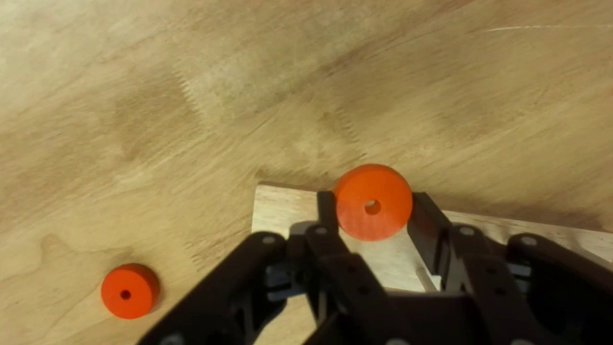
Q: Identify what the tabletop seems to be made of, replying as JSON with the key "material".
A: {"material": "wood"}
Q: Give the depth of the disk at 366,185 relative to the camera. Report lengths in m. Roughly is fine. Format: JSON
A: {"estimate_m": 0.16}
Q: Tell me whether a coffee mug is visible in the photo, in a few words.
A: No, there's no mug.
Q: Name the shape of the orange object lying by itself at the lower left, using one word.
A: Round
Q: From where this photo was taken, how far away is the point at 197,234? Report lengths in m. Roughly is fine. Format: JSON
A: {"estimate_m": 0.23}
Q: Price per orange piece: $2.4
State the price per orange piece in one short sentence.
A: Each orange piece costs $2.4.
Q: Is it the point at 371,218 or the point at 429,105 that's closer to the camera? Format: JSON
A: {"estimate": "point at 371,218"}
